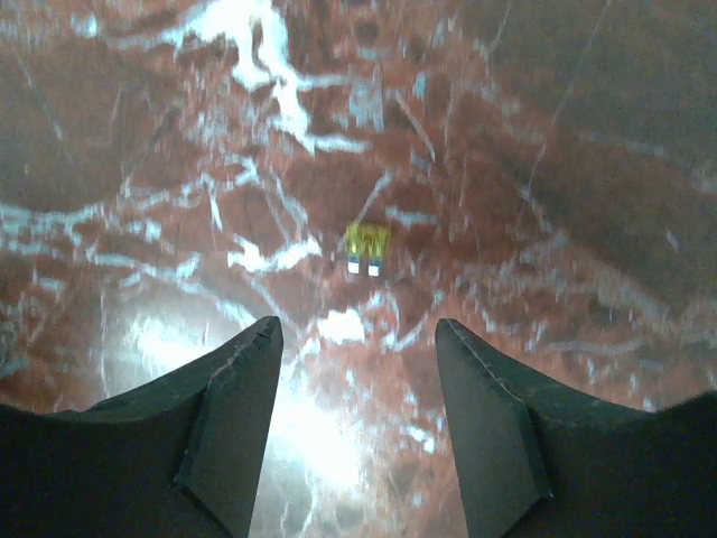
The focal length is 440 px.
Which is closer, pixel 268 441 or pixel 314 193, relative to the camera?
pixel 314 193

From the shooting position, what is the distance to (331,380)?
20.3 centimetres

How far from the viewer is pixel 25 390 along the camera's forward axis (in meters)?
0.217

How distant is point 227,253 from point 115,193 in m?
0.057

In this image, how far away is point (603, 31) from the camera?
16.9 cm

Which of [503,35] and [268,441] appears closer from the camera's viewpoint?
[503,35]

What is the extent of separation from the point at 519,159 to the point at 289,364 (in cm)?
13.4

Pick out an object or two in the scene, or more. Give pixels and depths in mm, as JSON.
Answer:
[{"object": "small yellow fuse", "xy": [366, 248], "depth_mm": 191}, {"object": "marble tabletop", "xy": [168, 336], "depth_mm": 205}]

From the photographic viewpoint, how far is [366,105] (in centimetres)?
18.0

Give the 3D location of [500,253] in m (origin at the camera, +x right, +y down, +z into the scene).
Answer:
(0.059, -0.008, 0.187)

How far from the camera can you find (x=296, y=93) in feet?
0.595

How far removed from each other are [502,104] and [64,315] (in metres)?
0.219

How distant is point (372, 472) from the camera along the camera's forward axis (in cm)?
21.0

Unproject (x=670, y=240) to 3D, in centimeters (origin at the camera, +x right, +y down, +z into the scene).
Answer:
(12.9, -1.3, 18.1)

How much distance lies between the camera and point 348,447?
209 millimetres

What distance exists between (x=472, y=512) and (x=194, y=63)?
19.0cm

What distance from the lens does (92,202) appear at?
196 millimetres

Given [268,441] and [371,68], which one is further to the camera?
[268,441]
